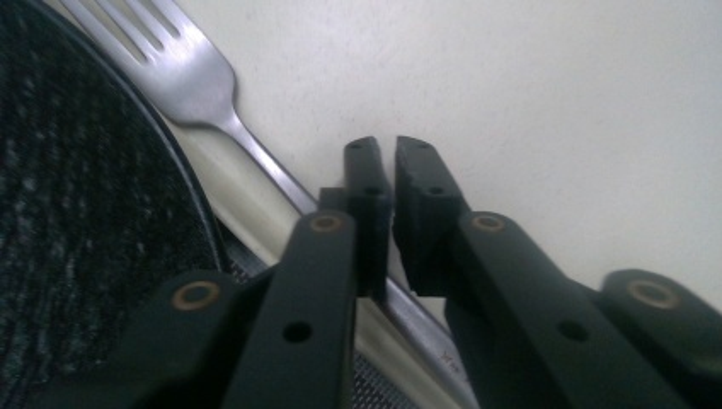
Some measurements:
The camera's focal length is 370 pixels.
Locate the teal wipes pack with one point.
This photo doesn't show any teal wipes pack.

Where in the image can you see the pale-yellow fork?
I'd need a view that shows the pale-yellow fork, and this one doesn't.

